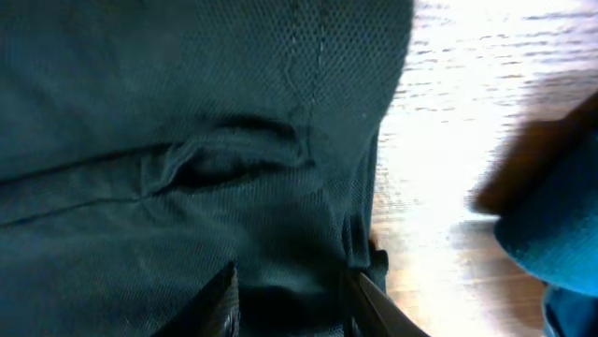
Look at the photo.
Looking at this photo, what's the depth of the blue garment @ (551, 244)? Answer: The camera is 94 millimetres from the blue garment @ (551, 244).
What's the depth to the spot at (202, 294)? Answer: Depth: 71 millimetres.
What's the camera depth reading for the spot at (508, 215)? Answer: Somewhere near 110 millimetres.
How far from the camera would you say the spot at (169, 188) is? Answer: Depth: 85 millimetres.
Tell me the distance between the blue garment @ (551, 244) and the spot at (567, 109). Answer: Approximately 42 millimetres.
Could you estimate how far the spot at (54, 146) is from the camera? Answer: It's roughly 80 millimetres from the lens.
Estimate the distance between the camera and the spot at (567, 109). Answer: Roughly 88 millimetres from the viewpoint.
